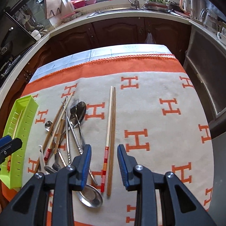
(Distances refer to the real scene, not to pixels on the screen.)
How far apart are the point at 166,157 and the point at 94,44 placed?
851 mm

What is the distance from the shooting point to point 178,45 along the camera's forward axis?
612 mm

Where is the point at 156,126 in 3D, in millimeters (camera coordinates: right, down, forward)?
(90, 27, 202)

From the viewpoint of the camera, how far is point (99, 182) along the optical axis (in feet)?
0.55

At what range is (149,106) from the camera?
227mm

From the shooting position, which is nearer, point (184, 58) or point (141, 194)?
point (141, 194)

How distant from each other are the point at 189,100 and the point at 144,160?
0.19 metres

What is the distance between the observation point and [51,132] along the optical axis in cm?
23.2

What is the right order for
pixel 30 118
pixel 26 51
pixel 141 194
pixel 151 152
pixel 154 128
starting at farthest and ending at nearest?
pixel 26 51 → pixel 30 118 → pixel 154 128 → pixel 151 152 → pixel 141 194

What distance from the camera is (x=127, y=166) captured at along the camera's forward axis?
0.263 feet

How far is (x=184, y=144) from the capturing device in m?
0.17

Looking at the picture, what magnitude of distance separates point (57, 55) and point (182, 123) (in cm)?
95.3

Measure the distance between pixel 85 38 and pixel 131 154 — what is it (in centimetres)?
83.0

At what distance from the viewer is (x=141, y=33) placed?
59.8 cm

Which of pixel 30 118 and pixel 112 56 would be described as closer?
pixel 30 118

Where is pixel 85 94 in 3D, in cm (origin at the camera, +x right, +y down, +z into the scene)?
(-7.2, -4.9, 27.1)

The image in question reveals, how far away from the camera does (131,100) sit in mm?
241
